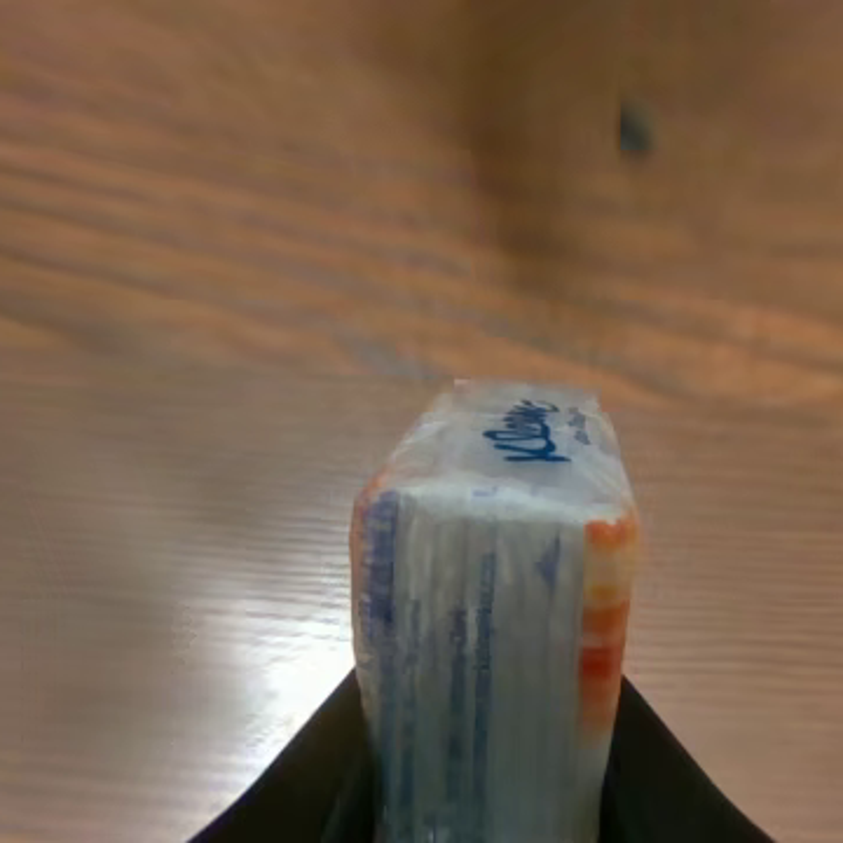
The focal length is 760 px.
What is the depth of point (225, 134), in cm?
22.7
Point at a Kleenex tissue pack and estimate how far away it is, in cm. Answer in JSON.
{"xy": [495, 574], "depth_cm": 6.6}
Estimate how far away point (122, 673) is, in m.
0.252
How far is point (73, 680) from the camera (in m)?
0.251
